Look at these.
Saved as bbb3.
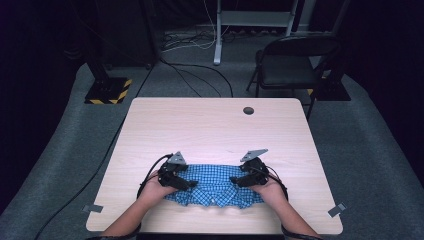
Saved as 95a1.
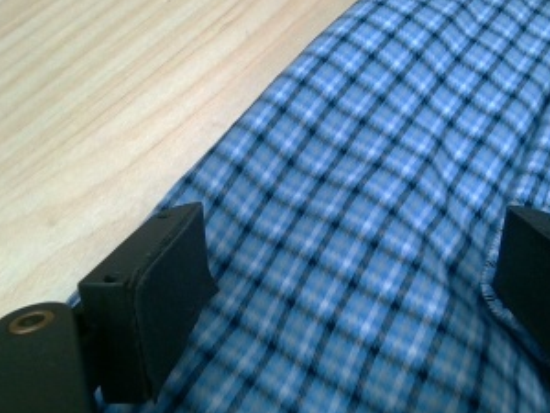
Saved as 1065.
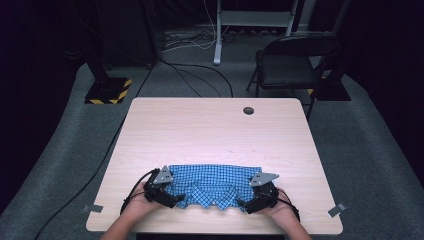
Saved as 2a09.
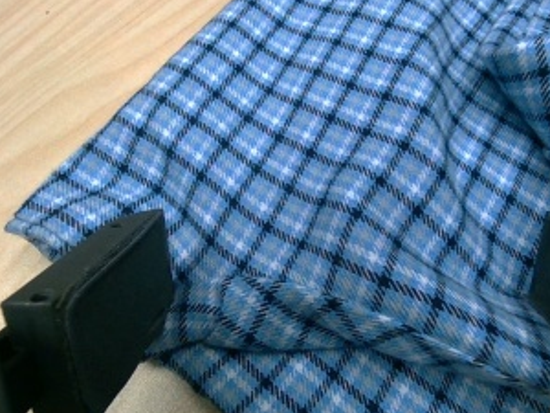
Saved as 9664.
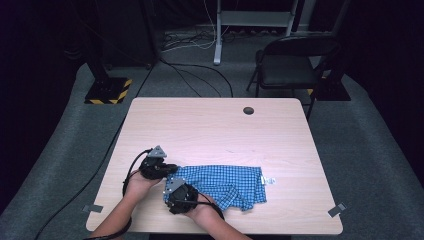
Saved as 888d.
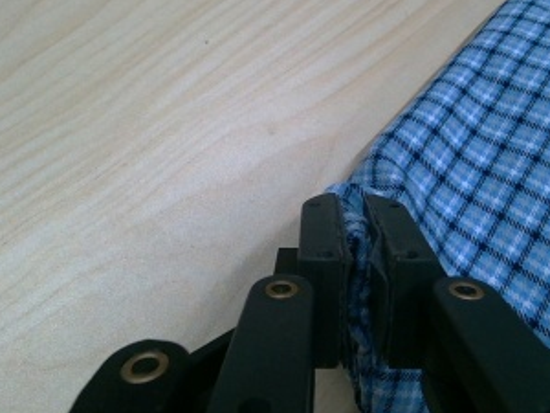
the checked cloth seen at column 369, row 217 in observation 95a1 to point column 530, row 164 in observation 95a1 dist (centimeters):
5.6
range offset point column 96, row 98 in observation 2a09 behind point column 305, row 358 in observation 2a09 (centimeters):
5.3
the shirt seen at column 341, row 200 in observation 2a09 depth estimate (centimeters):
9.0
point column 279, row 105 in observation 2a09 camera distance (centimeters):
11.2
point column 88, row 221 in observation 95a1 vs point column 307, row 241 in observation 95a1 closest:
point column 307, row 241 in observation 95a1
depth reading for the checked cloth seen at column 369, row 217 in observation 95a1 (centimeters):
9.8
